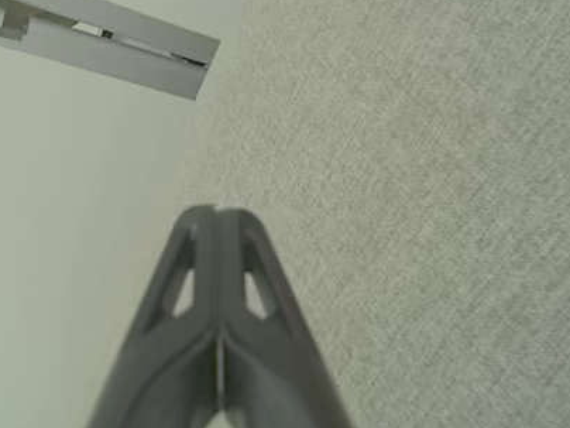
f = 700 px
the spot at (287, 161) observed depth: 290 mm.
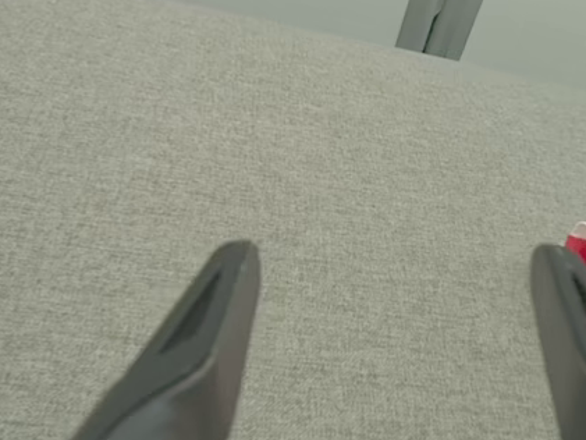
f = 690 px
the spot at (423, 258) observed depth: 247 mm.
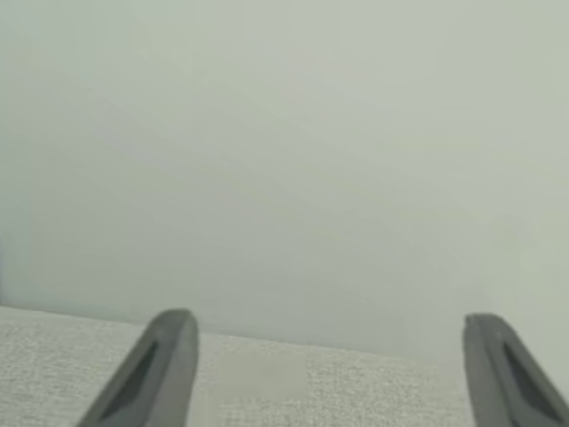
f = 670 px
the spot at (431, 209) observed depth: 651 mm.
